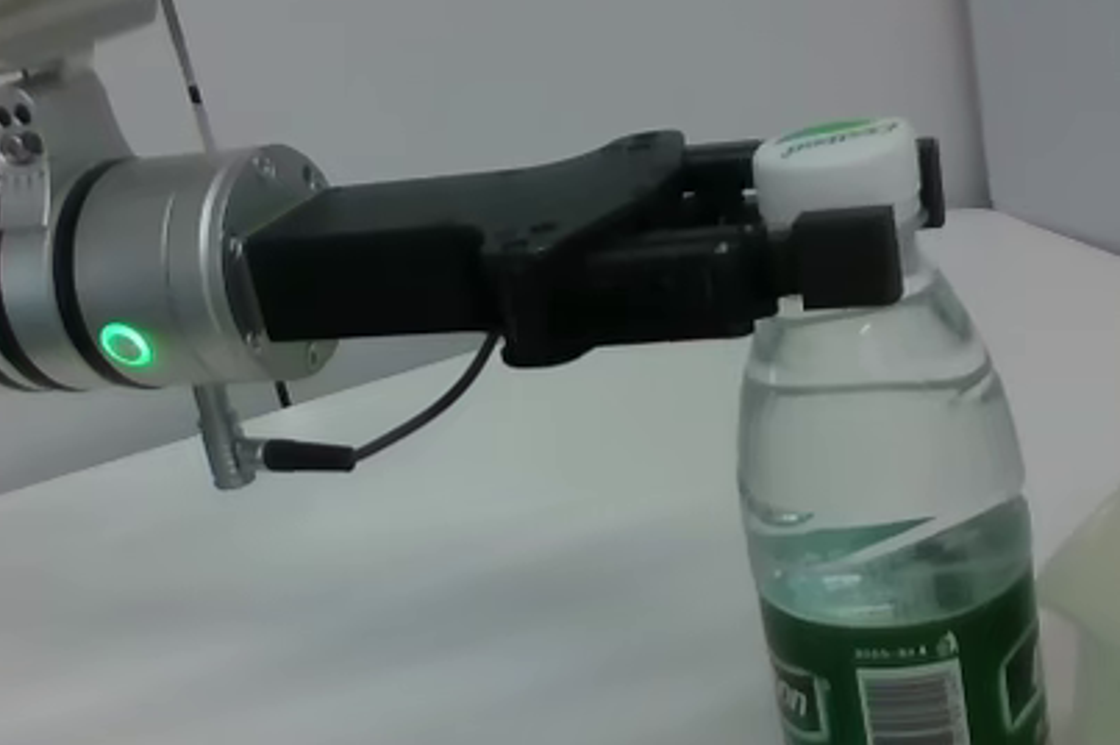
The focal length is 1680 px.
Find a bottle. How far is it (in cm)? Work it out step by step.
Pixel: (876, 435)
Edge pixels: (749, 541), (1025, 507)
Size in the image = √((1025 − 749)² + (541 − 507)²) = 278 px
Physical size ≈ 5.7 cm
Distance = focal length × physical size / size in the image = 1680 × 5.7 / 278 = 34.4 cm
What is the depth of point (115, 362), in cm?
40.0
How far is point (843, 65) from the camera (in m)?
0.803
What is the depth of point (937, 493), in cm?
34.1
